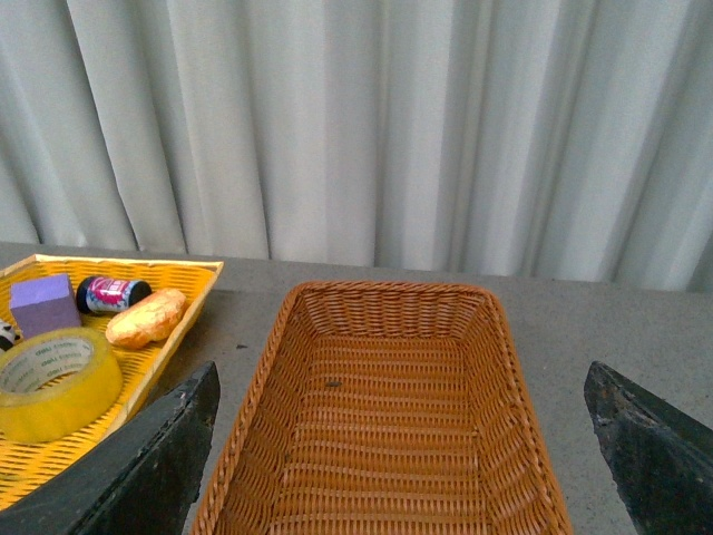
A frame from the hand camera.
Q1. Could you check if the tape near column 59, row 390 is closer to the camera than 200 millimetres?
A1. No.

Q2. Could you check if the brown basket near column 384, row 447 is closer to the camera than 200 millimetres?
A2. No.

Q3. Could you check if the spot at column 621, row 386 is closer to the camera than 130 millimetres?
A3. Yes.

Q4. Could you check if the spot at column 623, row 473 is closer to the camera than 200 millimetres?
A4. Yes.

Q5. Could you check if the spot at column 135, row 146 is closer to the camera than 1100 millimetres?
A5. Yes.

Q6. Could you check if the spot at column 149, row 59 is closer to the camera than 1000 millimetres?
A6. Yes.

